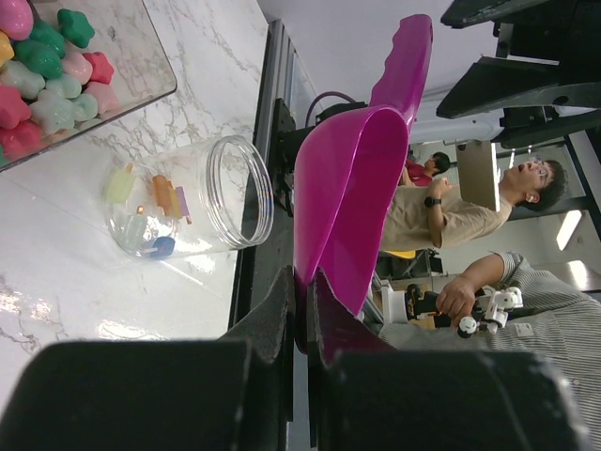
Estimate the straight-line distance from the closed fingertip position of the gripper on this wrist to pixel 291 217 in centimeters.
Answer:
45.4

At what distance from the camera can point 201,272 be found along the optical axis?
14.47 inches

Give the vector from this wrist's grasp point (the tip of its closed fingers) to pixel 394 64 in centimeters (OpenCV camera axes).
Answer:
(5.2, -11.1, 5.9)

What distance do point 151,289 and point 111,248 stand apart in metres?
0.05

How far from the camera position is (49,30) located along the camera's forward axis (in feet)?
0.75

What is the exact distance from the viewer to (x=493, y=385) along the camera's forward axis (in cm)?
3.2

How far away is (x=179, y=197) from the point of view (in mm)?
255

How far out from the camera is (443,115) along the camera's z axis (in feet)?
0.81

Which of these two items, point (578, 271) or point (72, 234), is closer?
point (72, 234)

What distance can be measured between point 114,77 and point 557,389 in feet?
1.14

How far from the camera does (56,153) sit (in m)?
0.24

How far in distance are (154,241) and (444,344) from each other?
86.1 cm

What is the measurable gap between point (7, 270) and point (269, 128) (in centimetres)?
42.3

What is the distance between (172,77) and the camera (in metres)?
0.37

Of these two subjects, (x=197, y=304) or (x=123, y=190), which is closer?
(x=123, y=190)

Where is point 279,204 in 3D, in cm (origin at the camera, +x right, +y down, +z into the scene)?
(-4.0, -3.4, 56.4)

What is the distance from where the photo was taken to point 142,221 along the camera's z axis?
288mm

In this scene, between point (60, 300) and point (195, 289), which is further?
point (195, 289)

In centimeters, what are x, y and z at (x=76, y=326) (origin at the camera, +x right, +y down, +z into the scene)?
(-14.8, 6.4, 23.5)

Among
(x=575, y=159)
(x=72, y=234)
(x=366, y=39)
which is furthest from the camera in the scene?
(x=575, y=159)

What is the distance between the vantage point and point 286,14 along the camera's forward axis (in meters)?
0.72

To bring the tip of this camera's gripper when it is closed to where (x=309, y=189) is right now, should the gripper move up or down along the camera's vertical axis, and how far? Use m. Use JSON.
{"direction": "up", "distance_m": 0.033}

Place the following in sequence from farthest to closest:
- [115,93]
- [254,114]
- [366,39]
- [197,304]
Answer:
[366,39], [254,114], [197,304], [115,93]

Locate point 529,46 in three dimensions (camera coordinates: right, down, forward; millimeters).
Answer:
(166, -134, 271)

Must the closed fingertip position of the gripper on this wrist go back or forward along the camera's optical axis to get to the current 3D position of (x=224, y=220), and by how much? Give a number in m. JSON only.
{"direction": "forward", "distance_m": 0.099}

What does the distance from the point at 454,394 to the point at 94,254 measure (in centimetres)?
27.6

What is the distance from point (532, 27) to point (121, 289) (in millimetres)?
355
